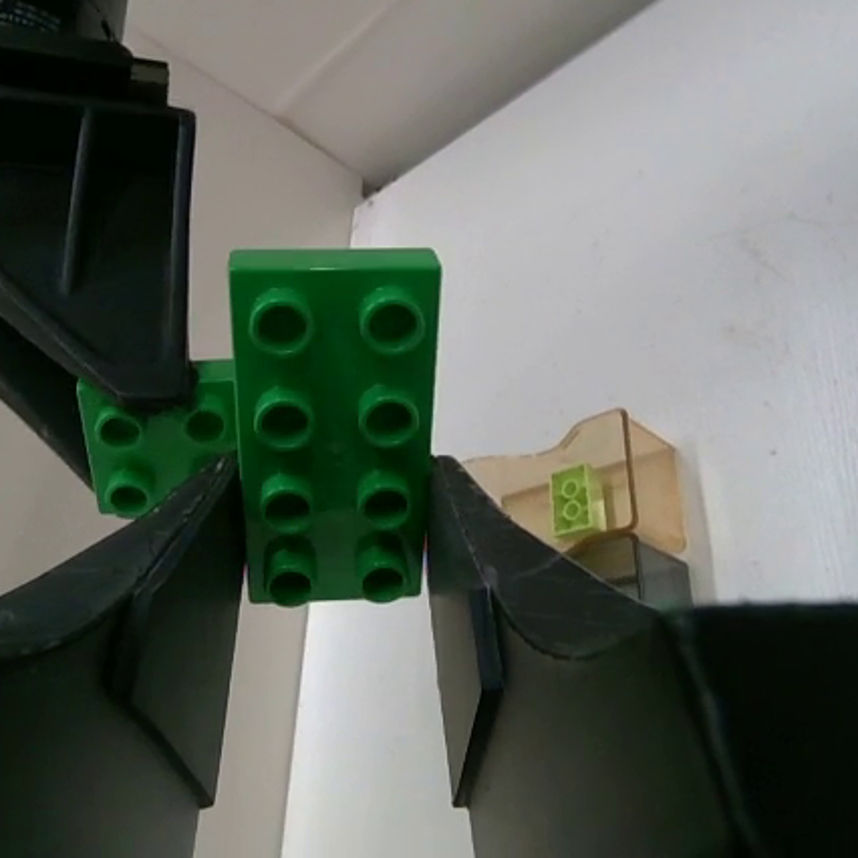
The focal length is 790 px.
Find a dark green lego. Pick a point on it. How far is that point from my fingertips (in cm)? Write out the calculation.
Where the fingertips would meet: pixel (333, 472), depth ≈ 14.9 cm
Dark green lego: pixel (333, 325), depth ≈ 11.7 cm
Ahead = object depth − fingertip depth = 11.7 − 14.9 = -3.2 cm
Right of the fingertips ≈ 0.1 cm
Down from the fingertips ≈ -2.5 cm
Distance = √(ahead² + right² + down²) = √((-3.2)² + 0.1² + (-2.5)²) = 4.1 cm
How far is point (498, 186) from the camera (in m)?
0.783
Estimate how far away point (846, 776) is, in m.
0.029
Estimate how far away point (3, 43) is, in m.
0.173
